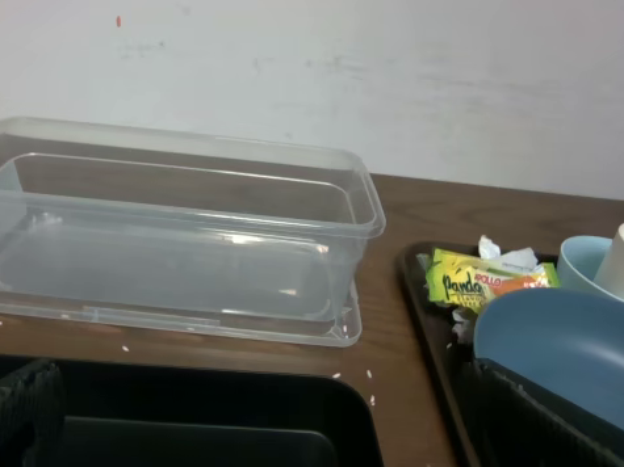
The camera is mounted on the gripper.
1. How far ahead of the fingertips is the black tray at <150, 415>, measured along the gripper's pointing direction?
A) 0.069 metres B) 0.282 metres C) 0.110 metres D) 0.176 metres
C
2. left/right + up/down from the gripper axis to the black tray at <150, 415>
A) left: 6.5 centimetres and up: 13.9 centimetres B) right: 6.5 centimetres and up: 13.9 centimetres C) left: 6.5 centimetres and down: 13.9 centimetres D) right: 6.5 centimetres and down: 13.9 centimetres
C
